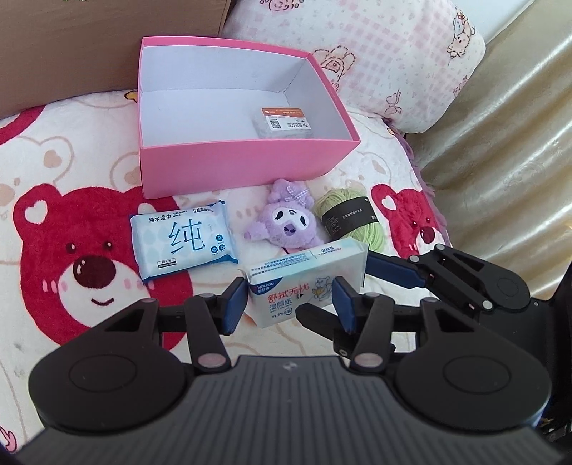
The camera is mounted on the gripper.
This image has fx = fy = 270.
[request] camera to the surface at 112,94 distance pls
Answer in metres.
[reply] 0.327 m.
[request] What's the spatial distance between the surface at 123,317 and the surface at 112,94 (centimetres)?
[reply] 41.2 cm.
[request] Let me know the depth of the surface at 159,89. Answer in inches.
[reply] 14.5 in.
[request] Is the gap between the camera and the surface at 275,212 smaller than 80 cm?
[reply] Yes.
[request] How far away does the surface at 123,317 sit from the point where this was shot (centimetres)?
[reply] 7.7 cm.
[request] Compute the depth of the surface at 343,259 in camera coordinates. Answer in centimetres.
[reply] 15.7 cm.
